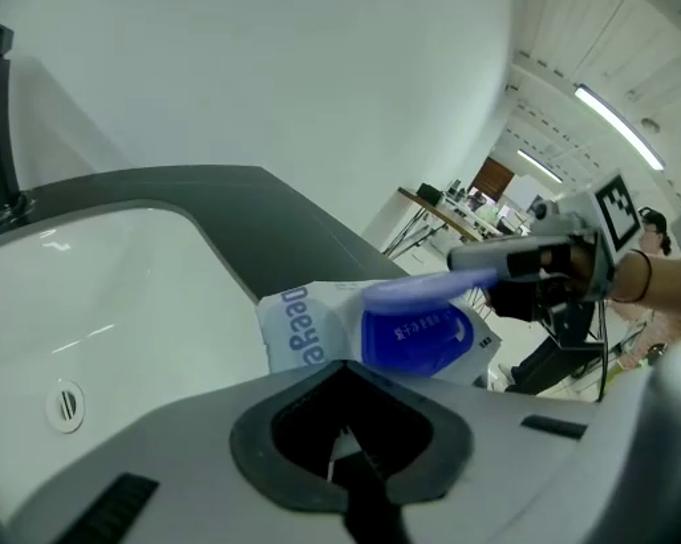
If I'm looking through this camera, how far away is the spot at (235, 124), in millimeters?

around 264 millimeters

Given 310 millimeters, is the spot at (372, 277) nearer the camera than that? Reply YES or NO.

YES

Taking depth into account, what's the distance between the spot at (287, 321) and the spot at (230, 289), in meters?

around 0.066 meters

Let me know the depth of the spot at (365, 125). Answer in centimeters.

around 51.5 centimeters

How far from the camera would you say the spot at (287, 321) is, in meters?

around 0.118 meters

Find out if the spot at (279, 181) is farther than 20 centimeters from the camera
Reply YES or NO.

YES

